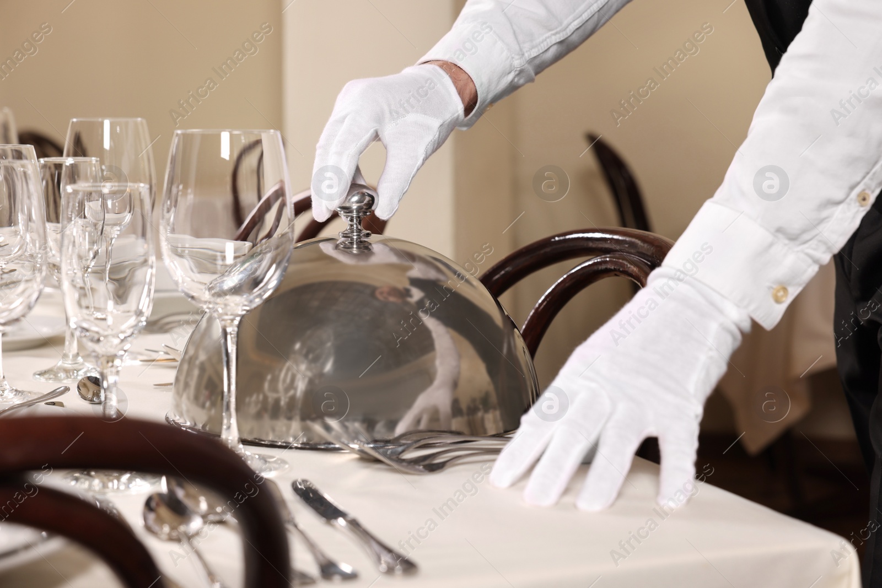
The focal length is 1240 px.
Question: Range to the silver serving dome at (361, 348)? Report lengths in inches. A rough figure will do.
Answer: About 37 inches.

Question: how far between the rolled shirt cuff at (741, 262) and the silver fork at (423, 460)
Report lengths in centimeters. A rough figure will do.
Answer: I get 29 centimeters.

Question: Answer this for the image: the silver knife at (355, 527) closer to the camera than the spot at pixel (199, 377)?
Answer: yes

